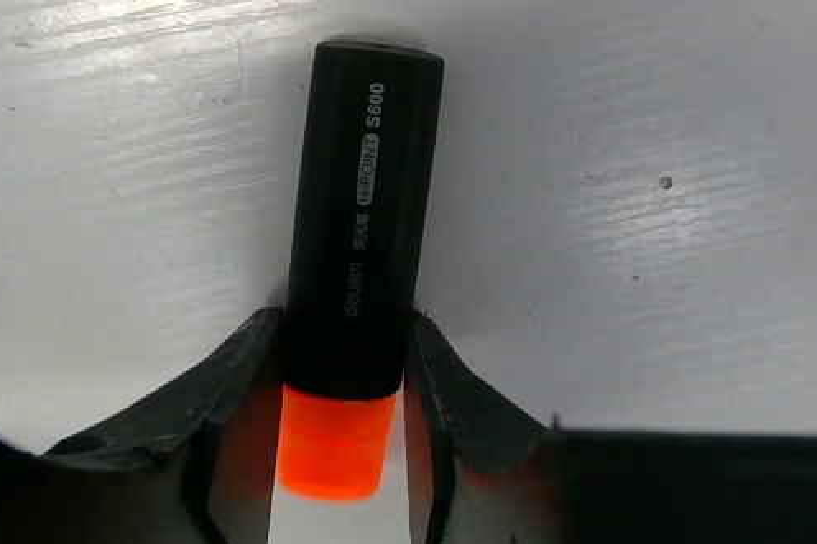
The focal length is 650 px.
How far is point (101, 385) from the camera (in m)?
0.16
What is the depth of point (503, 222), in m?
0.14
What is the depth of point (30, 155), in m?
0.13
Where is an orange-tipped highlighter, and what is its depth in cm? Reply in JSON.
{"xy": [375, 92], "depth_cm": 11.8}
